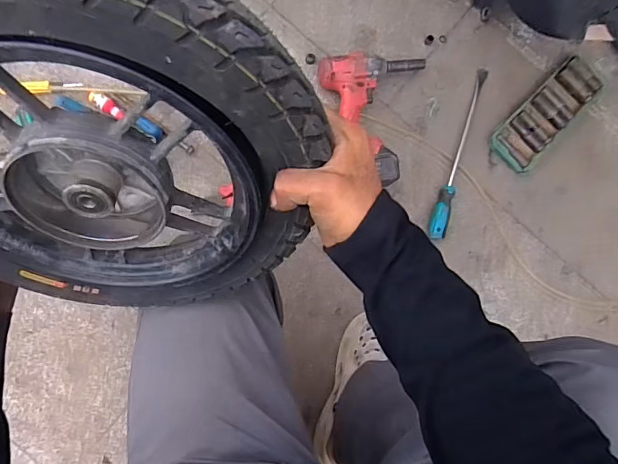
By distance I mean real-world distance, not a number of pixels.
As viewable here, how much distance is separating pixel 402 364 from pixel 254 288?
0.21 m

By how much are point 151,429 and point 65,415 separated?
41.2 cm

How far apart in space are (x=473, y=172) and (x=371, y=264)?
2.110 ft

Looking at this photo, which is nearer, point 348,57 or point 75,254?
point 75,254

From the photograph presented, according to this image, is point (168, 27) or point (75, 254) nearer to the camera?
point (168, 27)

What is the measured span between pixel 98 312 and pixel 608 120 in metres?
1.05

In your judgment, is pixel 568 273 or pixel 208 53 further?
pixel 568 273

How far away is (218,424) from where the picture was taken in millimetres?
457

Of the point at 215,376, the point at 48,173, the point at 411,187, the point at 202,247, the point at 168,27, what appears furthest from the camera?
the point at 411,187

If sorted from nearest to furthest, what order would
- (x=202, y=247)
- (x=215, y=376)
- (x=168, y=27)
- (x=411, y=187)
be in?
(x=168, y=27) → (x=202, y=247) → (x=215, y=376) → (x=411, y=187)

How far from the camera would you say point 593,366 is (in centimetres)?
40.2

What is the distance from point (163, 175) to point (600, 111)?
0.95 m

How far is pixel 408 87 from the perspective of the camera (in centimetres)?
91.3

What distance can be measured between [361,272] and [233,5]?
21.0 centimetres

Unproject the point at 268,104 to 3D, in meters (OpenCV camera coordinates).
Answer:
(-0.025, -0.078, 0.276)

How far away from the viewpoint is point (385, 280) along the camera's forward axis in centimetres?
34.5

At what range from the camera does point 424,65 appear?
899 millimetres

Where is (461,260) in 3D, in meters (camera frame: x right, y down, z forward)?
(0.293, 0.055, 0.905)

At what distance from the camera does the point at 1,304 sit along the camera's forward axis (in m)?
0.44

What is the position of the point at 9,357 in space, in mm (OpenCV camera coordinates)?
(-522, 218, 745)

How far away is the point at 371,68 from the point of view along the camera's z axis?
84.7 cm

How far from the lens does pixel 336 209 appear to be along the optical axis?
32.2cm

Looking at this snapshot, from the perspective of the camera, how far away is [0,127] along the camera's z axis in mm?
300
